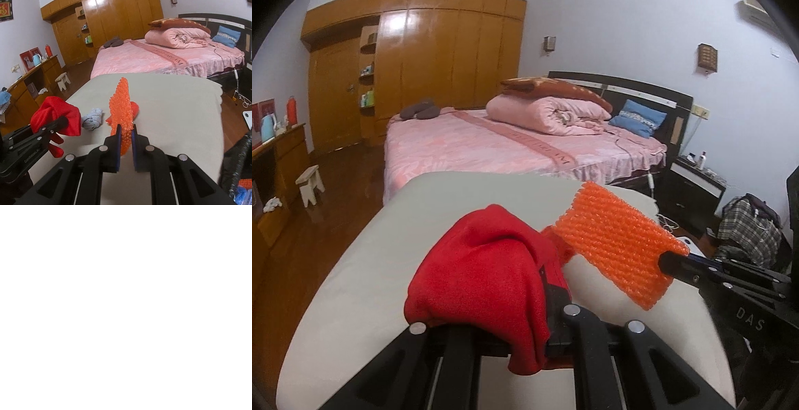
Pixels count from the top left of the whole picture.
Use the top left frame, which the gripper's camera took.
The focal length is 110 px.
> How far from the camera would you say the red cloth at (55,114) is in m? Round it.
0.15 meters
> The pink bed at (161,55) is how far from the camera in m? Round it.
0.81 meters
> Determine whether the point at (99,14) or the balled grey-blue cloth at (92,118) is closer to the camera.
the balled grey-blue cloth at (92,118)
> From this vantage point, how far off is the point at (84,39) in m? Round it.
2.76 meters
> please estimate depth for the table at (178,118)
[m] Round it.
0.24 meters
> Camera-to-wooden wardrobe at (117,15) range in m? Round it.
2.33 meters
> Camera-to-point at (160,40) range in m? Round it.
0.98 meters
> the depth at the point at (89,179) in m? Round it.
0.05 meters
